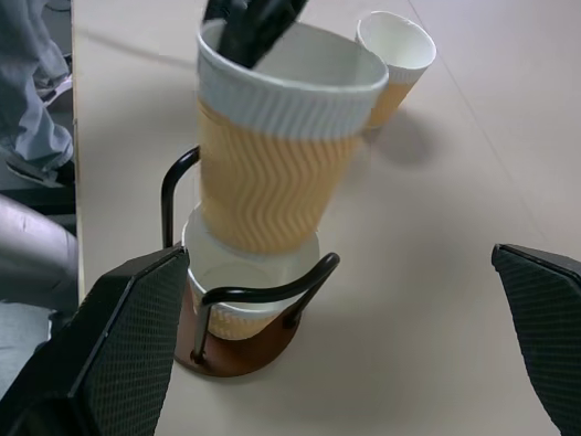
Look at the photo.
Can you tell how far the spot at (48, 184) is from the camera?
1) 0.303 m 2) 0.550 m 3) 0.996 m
3

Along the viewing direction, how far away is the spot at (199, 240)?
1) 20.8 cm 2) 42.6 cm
1

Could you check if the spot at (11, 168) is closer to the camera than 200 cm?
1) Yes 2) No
1

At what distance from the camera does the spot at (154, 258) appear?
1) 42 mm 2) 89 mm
2

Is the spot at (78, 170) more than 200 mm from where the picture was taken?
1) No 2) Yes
2

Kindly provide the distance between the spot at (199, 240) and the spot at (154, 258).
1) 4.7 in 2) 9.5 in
1

